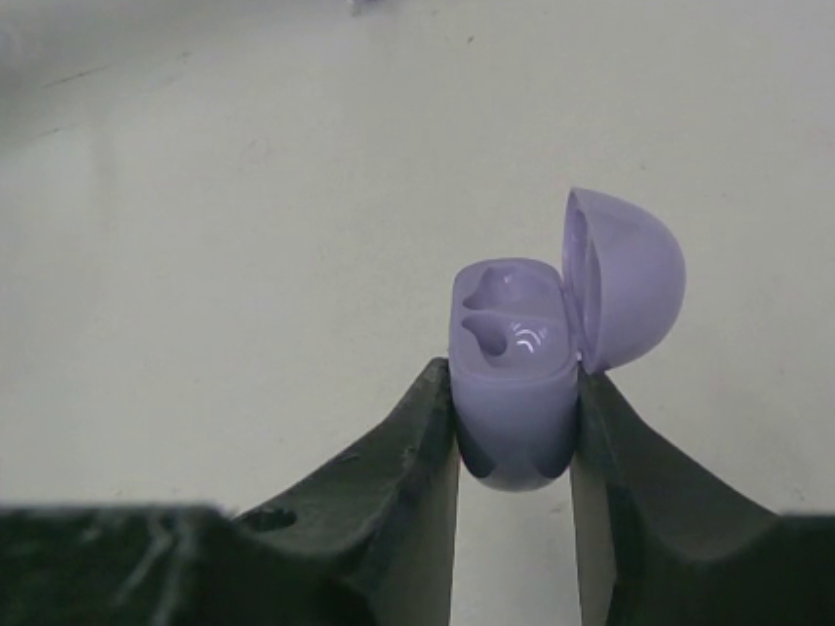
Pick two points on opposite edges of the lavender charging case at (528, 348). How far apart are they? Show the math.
True size: about 4.8 cm
Endpoints: (459, 442), (635, 206)
Apparent size = sqrt((635 - 459)^2 + (442 - 206)^2) = 294 px
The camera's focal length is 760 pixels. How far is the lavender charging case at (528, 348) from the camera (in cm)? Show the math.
Depth = focal length * true size / apparent size = 760 * 4.8 / 294 = 12.4 cm
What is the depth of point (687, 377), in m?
0.302
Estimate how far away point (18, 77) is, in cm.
42.8
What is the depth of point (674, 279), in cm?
12.1
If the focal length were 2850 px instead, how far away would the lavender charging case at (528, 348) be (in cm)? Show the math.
Depth = focal length * true size / apparent size = 2850 * 4.8 / 294 = 46.5 cm
